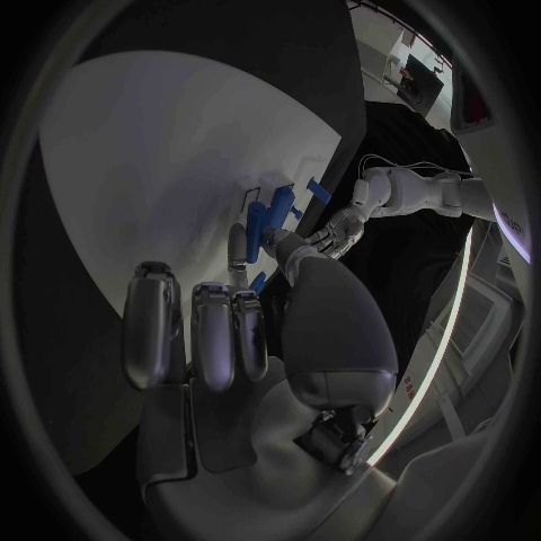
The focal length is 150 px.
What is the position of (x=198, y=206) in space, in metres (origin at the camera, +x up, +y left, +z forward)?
(0.036, 0.048, 0.098)

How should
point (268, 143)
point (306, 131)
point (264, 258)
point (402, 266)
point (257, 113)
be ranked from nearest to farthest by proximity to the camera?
point (257, 113)
point (268, 143)
point (306, 131)
point (264, 258)
point (402, 266)

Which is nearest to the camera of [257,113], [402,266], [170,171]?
[170,171]

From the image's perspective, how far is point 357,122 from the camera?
29.5 centimetres

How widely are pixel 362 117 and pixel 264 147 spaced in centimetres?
43.4

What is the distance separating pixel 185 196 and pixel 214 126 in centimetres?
3.9

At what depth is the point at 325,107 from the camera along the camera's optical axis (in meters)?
0.145

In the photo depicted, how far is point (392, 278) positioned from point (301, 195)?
1047mm

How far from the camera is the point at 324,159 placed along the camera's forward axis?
25.0cm

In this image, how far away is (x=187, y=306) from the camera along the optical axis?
15.5 cm

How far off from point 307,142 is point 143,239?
7.65 inches

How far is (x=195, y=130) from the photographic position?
2.48 inches

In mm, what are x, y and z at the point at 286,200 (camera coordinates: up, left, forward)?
(57, -21, 147)

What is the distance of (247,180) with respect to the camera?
0.407ft

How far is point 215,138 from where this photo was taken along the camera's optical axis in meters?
0.076

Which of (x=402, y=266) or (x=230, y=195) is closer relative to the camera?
(x=230, y=195)

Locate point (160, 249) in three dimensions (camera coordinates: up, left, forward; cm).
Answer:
(1.1, 7.1, 8.8)

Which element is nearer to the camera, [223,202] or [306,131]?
[223,202]

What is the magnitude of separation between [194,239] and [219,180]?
4.2 cm

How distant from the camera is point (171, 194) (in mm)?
75

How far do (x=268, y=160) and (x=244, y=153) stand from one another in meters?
0.037

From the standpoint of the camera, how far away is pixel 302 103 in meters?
0.112

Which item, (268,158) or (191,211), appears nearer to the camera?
(191,211)
